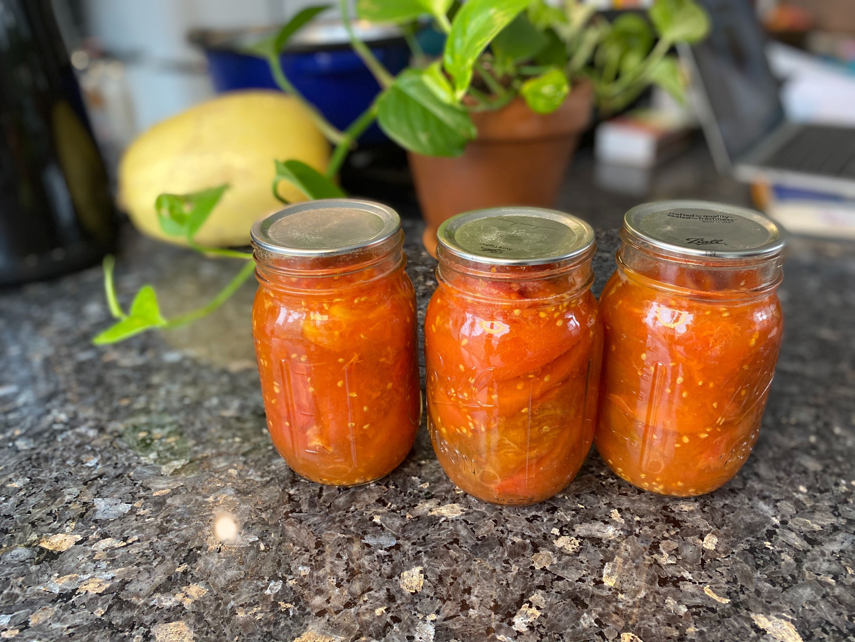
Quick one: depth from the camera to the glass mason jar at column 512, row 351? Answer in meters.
~0.386 meters
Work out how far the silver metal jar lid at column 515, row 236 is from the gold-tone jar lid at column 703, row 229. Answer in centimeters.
~8.6 centimeters
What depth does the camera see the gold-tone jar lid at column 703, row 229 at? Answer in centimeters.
~39.8 centimeters
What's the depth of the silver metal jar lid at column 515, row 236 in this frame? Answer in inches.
~15.5 inches
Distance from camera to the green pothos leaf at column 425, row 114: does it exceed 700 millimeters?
no
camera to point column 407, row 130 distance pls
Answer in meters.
~0.466 meters
